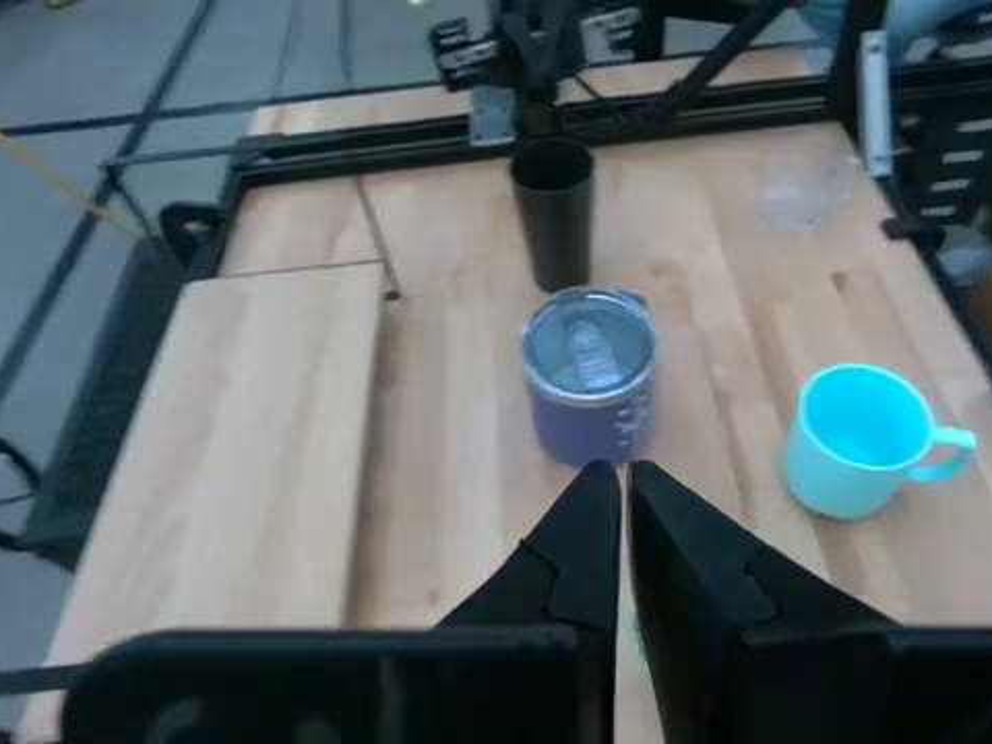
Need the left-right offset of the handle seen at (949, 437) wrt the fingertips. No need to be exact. Right 10 inches.
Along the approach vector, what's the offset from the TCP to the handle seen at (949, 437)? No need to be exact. Roughly 12 inches.
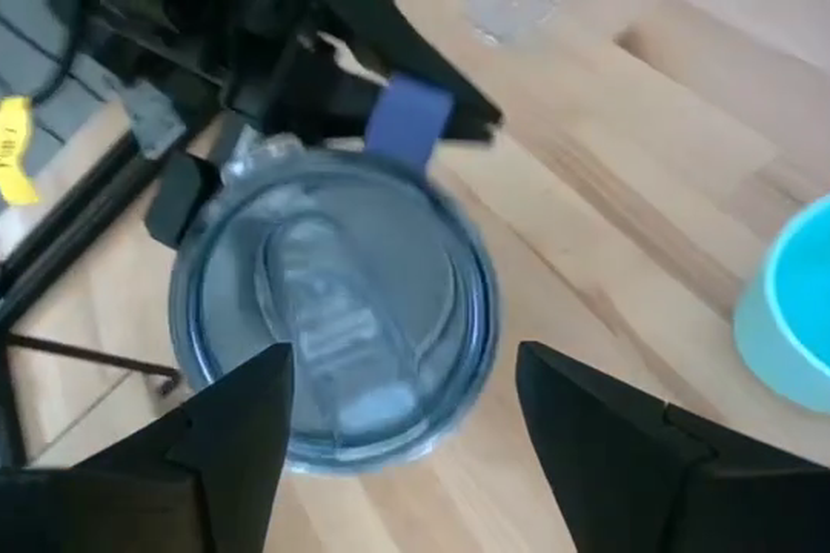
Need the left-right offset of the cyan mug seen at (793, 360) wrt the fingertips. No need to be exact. Right 6 inches.
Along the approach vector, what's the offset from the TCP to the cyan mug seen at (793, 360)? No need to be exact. Roughly 3 inches.
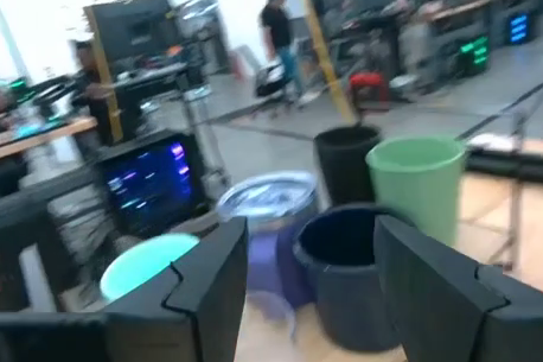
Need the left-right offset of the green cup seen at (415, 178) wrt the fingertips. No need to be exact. Right 4 inches.
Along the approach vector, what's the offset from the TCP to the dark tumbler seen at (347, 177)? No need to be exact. Roughly 11 inches.
